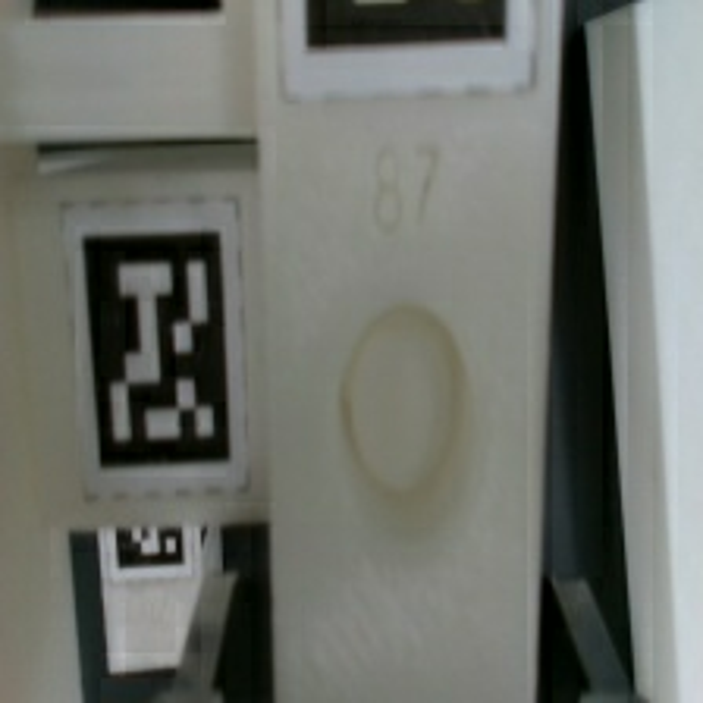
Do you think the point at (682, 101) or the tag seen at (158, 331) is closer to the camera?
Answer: tag seen at (158, 331)
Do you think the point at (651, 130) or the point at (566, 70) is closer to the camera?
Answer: point at (651, 130)
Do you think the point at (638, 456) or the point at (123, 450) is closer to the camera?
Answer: point at (123, 450)
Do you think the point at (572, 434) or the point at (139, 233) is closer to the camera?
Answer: point at (139, 233)
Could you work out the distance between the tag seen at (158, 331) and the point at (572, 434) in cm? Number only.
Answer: 15.4
